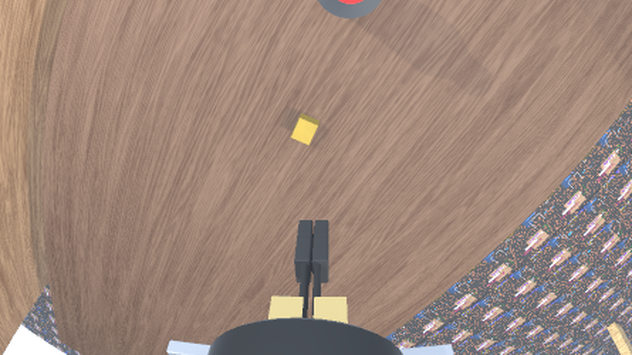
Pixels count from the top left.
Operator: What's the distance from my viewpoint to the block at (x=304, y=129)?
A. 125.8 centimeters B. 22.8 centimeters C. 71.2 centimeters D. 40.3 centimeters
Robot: D.
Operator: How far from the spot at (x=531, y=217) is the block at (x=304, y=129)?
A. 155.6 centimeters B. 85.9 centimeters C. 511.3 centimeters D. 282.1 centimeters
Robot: A.
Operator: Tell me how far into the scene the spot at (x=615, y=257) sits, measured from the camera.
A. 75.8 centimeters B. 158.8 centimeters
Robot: B.
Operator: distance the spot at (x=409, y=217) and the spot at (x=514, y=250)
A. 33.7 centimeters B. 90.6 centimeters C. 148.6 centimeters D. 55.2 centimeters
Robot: C.
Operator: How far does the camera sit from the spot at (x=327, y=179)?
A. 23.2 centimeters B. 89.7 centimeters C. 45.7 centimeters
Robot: C.
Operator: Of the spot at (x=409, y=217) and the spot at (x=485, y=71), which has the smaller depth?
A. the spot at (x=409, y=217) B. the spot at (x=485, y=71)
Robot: B.
